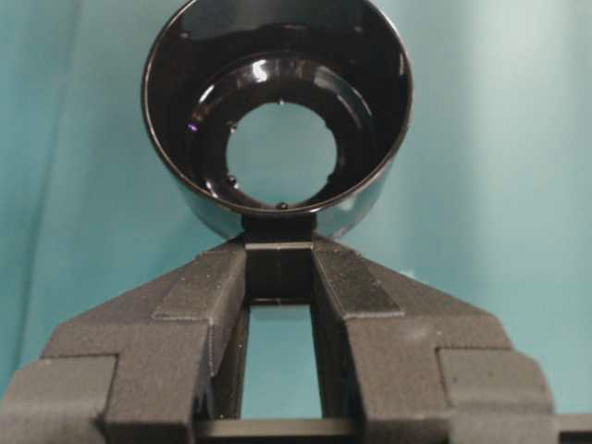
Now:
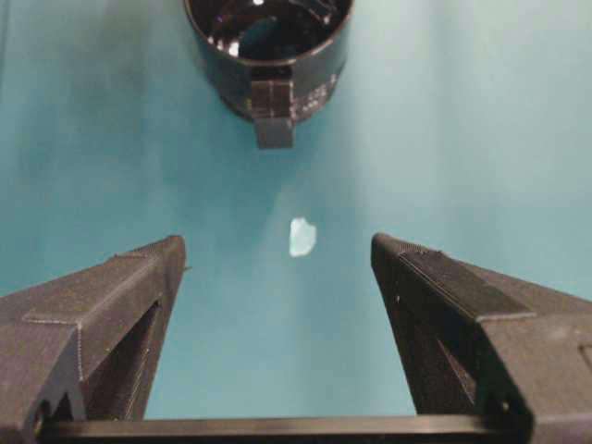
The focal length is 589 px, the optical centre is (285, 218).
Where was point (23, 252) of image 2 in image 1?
[73, 292]
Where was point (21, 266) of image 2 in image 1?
[69, 309]
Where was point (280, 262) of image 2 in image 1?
hidden
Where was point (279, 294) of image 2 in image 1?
hidden
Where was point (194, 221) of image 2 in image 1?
hidden
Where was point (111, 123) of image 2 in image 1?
hidden
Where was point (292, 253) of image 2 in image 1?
hidden
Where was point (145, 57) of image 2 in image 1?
hidden
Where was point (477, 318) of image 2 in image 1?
on the gripper
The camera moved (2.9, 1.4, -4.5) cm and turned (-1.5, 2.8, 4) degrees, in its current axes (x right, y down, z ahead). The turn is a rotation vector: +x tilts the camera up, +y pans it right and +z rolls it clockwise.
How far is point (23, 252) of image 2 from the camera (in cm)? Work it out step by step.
Match in image 1: (73, 292)
Lens distortion: small
Corrected for the turn = (73, 292) rotated by (1.5, -2.8, -4) degrees = (46, 293)
Disparity in y = 293 - 252 = 41 px
Pixels from centre = 293 - 218 = 75 px
Depth = (focal length * move down - pixels from centre * move ahead) / disparity = (589 * 1.4 - 75 * (-4.5)) / 41 = (824.6 - (-337.5)) / 41 = 1162.1 / 41 = 28.3 cm
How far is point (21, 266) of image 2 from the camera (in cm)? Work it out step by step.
Match in image 1: (69, 309)
Lens distortion: small
Corrected for the turn = (69, 309) rotated by (1.5, -2.8, -4) degrees = (43, 311)
Disparity in y = 311 - 266 = 45 px
Pixels from centre = 311 - 218 = 93 px
Depth = (focal length * move down - pixels from centre * move ahead) / disparity = (589 * 1.4 - 93 * (-4.5)) / 45 = (824.6 - (-418.5)) / 45 = 1243.1 / 45 = 27.6 cm
